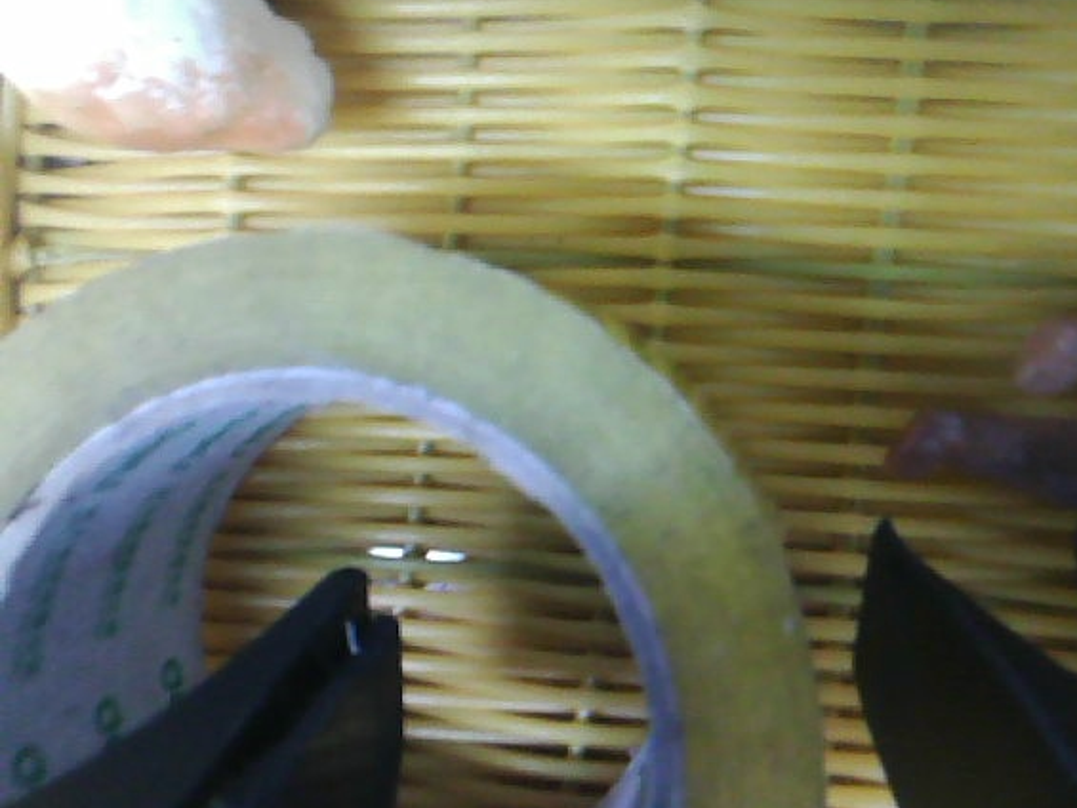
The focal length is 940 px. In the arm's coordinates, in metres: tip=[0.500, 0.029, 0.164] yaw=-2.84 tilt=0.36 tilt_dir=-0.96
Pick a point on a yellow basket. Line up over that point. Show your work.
Yellow basket: at (807, 159)
Spot straight below the gripper: (627, 631)
Error right in the picture ≈ 0.025 m
Error up in the picture ≈ 0.063 m
Picture right, in the arm's axes = (cos(yaw), sin(yaw)) = (cos(-2.84), sin(-2.84)) = (-0.955, -0.297)
Picture up, in the arm's axes = (-sin(yaw), cos(yaw)) = (0.297, -0.955)
Move = error right × picture right + error up × picture up = 0.025 × (-0.955, -0.297) + 0.063 × (0.297, -0.955) = (-0.005, -0.068) m
New position = tip + move = (0.500, 0.029) + (-0.005, -0.068) = (0.495, -0.039) m
Distance to move = √((-0.005)² + (-0.068)²) = 0.068 m
Lined up to begin with (within 0.02 m)? 0.068 ≥ 0.02, so no
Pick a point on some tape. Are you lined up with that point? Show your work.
Tape: at (145, 391)
Spot straight below the gripper: (627, 631)
Error right in the picture ≈ -0.051 m
Error up in the picture ≈ 0.032 m
Picture right, in the arm's axes = (cos(yaw), sin(yaw)) = (cos(-2.84), sin(-2.84)) = (-0.955, -0.297)
Picture up, in the arm's axes = (-sin(yaw), cos(yaw)) = (0.297, -0.955)
Move = error right × picture right + error up × picture up = -0.051 × (-0.955, -0.297) + 0.032 × (0.297, -0.955) = (0.058, -0.015) m
New position = tip + move = (0.500, 0.029) + (0.058, -0.015) = (0.558, 0.014) m
Distance to move = √(0.058² + (-0.015)²) = 0.060 m
Lined up (within 0.02 m)? 0.060 ≥ 0.02, so no
